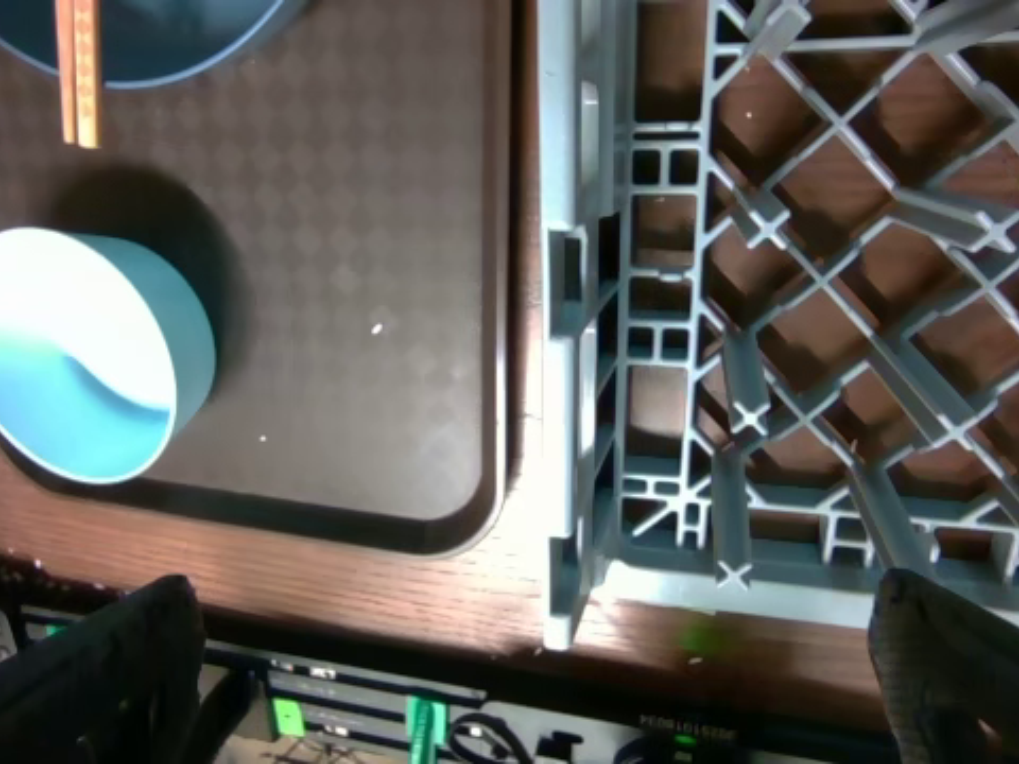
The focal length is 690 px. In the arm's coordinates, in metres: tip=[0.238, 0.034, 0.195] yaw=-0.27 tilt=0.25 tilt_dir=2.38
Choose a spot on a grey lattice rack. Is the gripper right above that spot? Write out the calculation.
Grey lattice rack: at (676, 554)
Going straight down, the gripper lands at: (630, 323)
Offset right in the picture ≈ 0.025 m
Offset up in the picture ≈ -0.099 m
Picture right, in the arm's axes = (cos(yaw), sin(yaw)) = (cos(-0.27), sin(-0.27)) = (0.964, -0.267)
Picture up, in the arm's axes = (-sin(yaw), cos(yaw)) = (0.267, 0.964)
Move = offset right · picture right + offset up · picture up = 0.025 · (0.964, -0.267) + (-0.099) · (0.267, 0.964) = (-0.002, -0.102) m
Goal = tip + move = (0.238, 0.034) + (-0.002, -0.102) = (0.236, -0.068) m
Length of the move = √((-0.002)² + (-0.102)²) = 0.102 m
Lined up (within 0.02 m)? 0.102 ≥ 0.02, so no
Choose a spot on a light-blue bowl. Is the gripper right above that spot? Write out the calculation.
Light-blue bowl: at (81, 327)
Going straight down, the gripper lands at: (630, 323)
Offset right in the picture ≈ -0.278 m
Offset up in the picture ≈ -0.022 m
Picture right, in the arm's axes = (cos(yaw), sin(yaw)) = (cos(-0.27), sin(-0.27)) = (0.964, -0.267)
Picture up, in the arm's axes = (-sin(yaw), cos(yaw)) = (0.267, 0.964)
Move = offset right · picture right + offset up · picture up = -0.278 · (0.964, -0.267) + (-0.022) · (0.267, 0.964) = (-0.274, 0.053) m
Goal = tip + move = (0.238, 0.034) + (-0.274, 0.053) = (-0.036, 0.087) m
Length of the move = √((-0.274)² + 0.053²) = 0.279 m
Lined up (within 0.02 m)? 0.279 ≥ 0.02, so no
